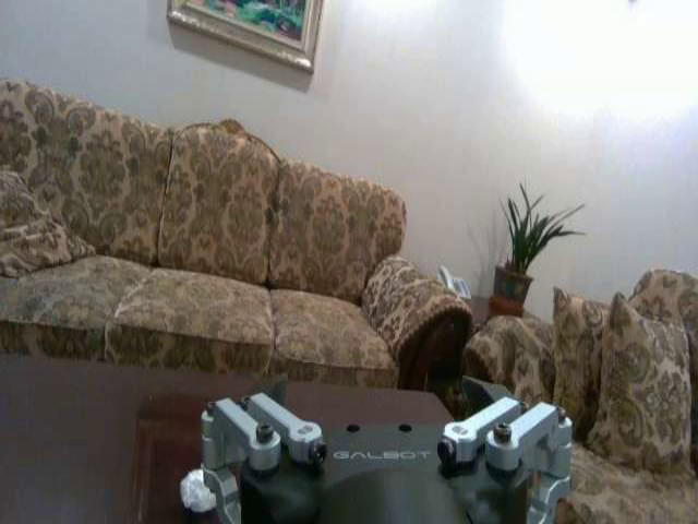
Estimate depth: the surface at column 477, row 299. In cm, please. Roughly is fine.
262
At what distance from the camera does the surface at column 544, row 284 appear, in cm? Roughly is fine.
282
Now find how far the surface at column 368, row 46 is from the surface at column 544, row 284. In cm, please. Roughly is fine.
193
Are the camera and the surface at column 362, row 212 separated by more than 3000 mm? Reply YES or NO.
NO
